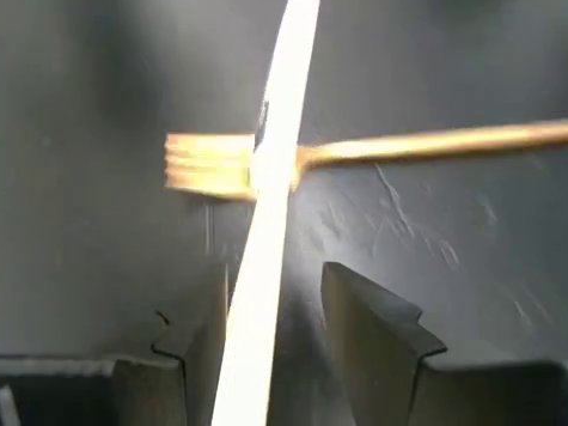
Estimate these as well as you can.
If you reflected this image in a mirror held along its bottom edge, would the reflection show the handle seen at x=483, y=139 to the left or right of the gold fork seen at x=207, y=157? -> right
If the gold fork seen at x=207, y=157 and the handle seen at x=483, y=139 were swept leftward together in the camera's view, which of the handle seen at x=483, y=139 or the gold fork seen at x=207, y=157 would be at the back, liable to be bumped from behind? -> the handle
